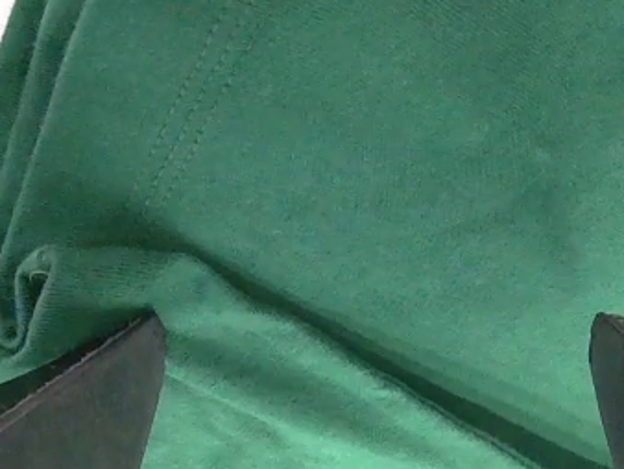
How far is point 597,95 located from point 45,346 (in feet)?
0.364

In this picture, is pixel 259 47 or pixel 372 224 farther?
pixel 372 224

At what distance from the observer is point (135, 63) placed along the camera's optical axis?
122 mm

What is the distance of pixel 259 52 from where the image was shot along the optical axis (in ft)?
0.406

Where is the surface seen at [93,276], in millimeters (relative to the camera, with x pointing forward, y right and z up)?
(130, -38, -7)

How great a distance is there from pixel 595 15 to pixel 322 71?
49 mm

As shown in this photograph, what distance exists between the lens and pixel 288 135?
131mm

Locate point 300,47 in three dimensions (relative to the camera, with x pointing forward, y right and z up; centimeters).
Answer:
(12.4, -0.2, 3.2)

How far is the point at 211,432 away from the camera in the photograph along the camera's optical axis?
0.171 meters

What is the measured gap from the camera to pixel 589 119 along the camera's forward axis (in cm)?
13.4

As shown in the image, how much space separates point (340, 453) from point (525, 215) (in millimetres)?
72

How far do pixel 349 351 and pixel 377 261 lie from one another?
2.4cm

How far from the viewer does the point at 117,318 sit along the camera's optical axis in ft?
0.449

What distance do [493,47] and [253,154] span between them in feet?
0.153

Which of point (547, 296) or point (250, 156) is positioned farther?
point (547, 296)

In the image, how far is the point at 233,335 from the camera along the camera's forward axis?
14.9 centimetres

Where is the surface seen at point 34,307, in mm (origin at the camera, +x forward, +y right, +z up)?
(135, -50, -13)

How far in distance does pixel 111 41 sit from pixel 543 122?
0.078 m

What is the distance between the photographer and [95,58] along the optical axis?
0.396 feet

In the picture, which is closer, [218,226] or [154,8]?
[154,8]

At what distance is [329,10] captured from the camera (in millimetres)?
121
